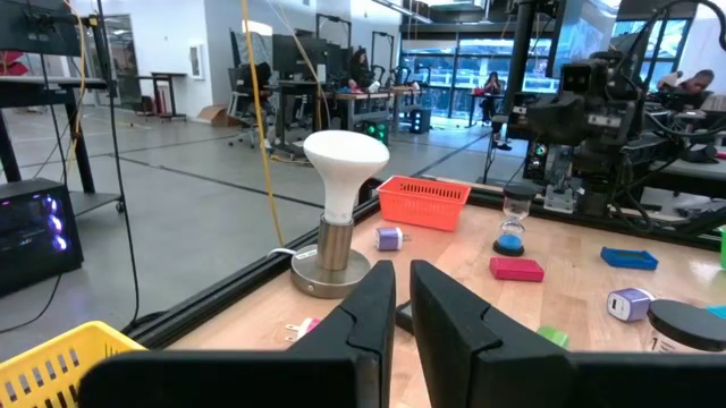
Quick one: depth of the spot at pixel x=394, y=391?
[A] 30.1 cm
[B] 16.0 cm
[A] 30.1 cm
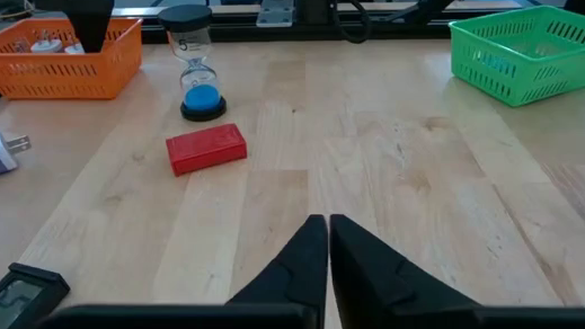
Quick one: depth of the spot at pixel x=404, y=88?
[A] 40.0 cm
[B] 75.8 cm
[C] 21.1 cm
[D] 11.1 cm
[A] 40.0 cm
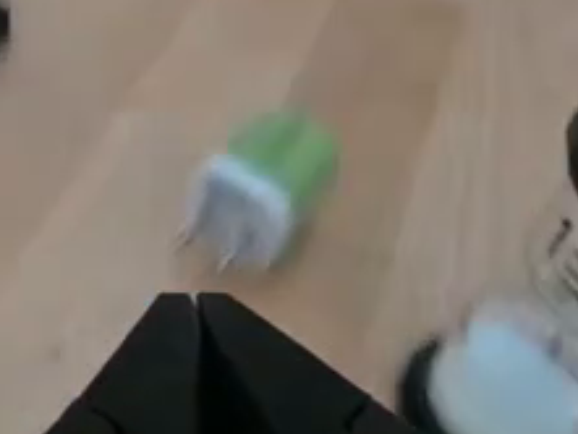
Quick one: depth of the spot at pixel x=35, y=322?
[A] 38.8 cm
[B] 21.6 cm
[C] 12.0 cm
[B] 21.6 cm
